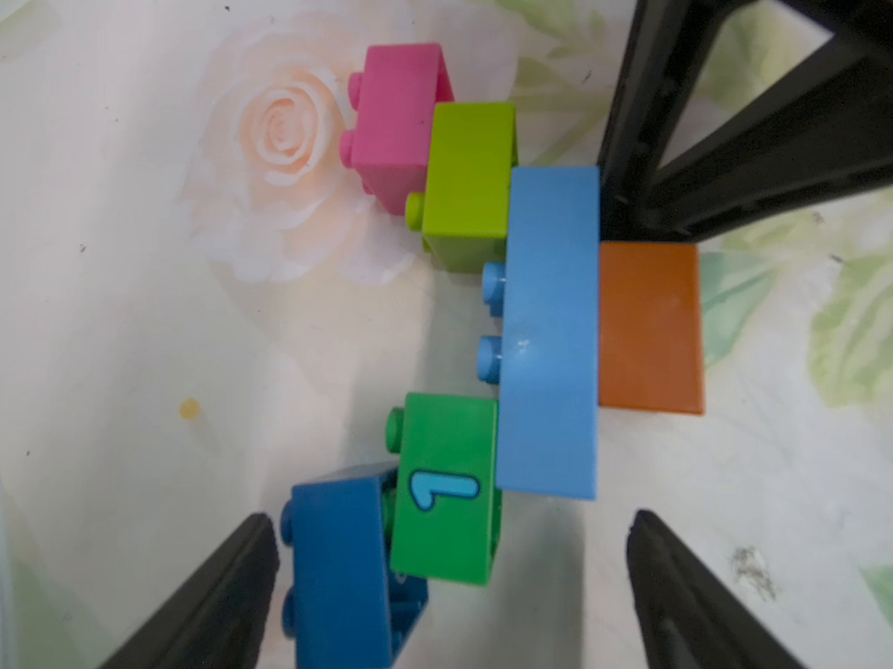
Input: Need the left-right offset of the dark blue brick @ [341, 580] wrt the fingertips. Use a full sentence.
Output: In the left-right direction, the dark blue brick @ [341, 580] is displaced from the claw by 0.9 inches left.
